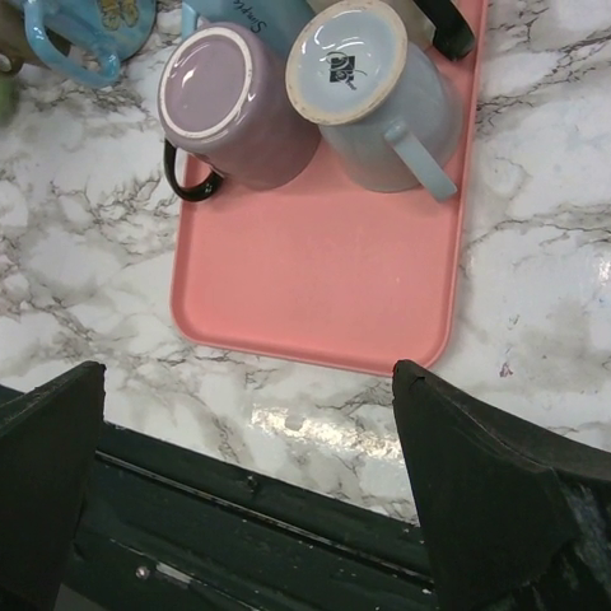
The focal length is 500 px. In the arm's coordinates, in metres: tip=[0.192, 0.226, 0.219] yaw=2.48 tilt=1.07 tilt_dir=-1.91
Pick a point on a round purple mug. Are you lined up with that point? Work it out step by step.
Round purple mug: at (227, 89)
Spot straight below the gripper: (414, 367)
Gap right in the image ≈ -0.081 m
Gap up in the image ≈ 0.169 m
Image right, in the arm's axes = (cos(yaw), sin(yaw)) = (cos(2.48), sin(2.48)) = (-0.789, 0.614)
Image up, in the arm's axes = (-sin(yaw), cos(yaw)) = (-0.614, -0.789)
Move = gap right × image right + gap up × image up = -0.081 × (-0.789, 0.614) + 0.169 × (-0.614, -0.789) = (-0.040, -0.183) m
New position = tip + move = (0.192, 0.226) + (-0.040, -0.183) = (0.152, 0.043) m
Distance to move = √((-0.040)² + (-0.183)²) = 0.187 m
Lined up (within 0.02 m)? 0.187 ≥ 0.02, so no
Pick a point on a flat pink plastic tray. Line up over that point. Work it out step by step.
Flat pink plastic tray: at (315, 267)
Spot straight below the gripper: (414, 367)
Gap right in the image ≈ -0.066 m
Gap up in the image ≈ 0.072 m
Image right, in the arm's axes = (cos(yaw), sin(yaw)) = (cos(2.48), sin(2.48)) = (-0.789, 0.614)
Image up, in the arm's axes = (-sin(yaw), cos(yaw)) = (-0.614, -0.789)
Move = gap right × image right + gap up × image up = -0.066 × (-0.789, 0.614) + 0.072 × (-0.614, -0.789) = (0.008, -0.097) m
New position = tip + move = (0.192, 0.226) + (0.008, -0.097) = (0.200, 0.129) m
Distance to move = √(0.008² + (-0.097)²) = 0.097 m
Already lined up (within 0.02 m)? 0.097 ≥ 0.02, so no
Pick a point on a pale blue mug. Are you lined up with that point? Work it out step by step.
Pale blue mug: at (365, 77)
Spot straight below the gripper: (414, 367)
Gap right in the image ≈ 0.006 m (measured in the arm's xy plane; from this camera angle, the point appears left of the landing spot)
Gap up in the image ≈ 0.149 m
Image right, in the arm's axes = (cos(yaw), sin(yaw)) = (cos(2.48), sin(2.48)) = (-0.789, 0.614)
Image up, in the arm's axes = (-sin(yaw), cos(yaw)) = (-0.614, -0.789)
Move = gap right × image right + gap up × image up = 0.006 × (-0.789, 0.614) + 0.149 × (-0.614, -0.789) = (-0.096, -0.114) m
New position = tip + move = (0.192, 0.226) + (-0.096, -0.114) = (0.096, 0.112) m
Distance to move = √((-0.096)² + (-0.114)²) = 0.149 m
Lined up (within 0.02 m)? 0.149 ≥ 0.02, so no
